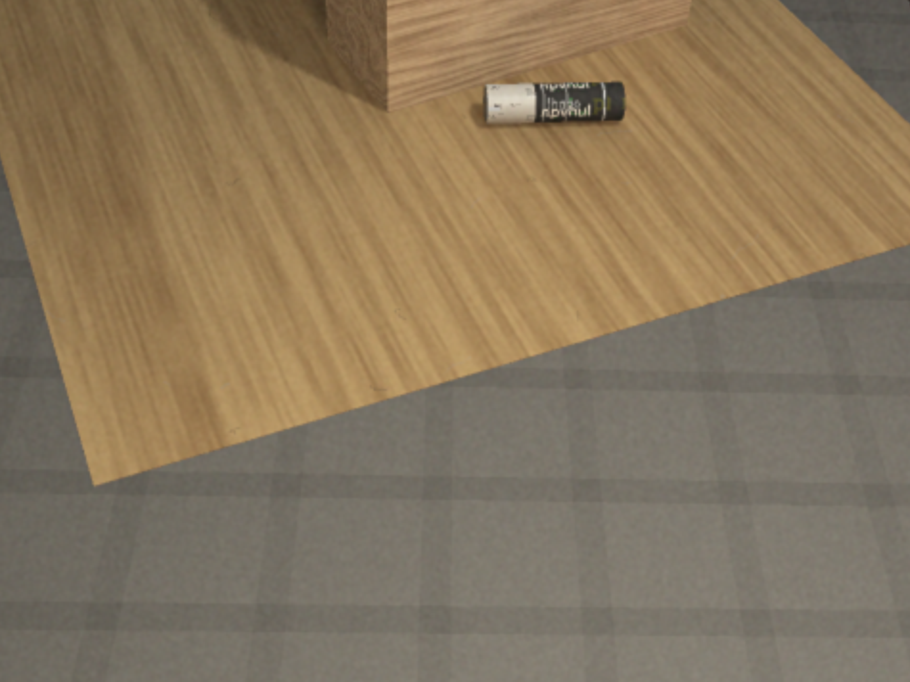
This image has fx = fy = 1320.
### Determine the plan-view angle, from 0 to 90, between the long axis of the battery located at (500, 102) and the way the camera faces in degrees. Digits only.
83

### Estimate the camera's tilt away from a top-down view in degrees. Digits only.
43

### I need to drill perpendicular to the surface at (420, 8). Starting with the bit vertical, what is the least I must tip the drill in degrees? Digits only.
90

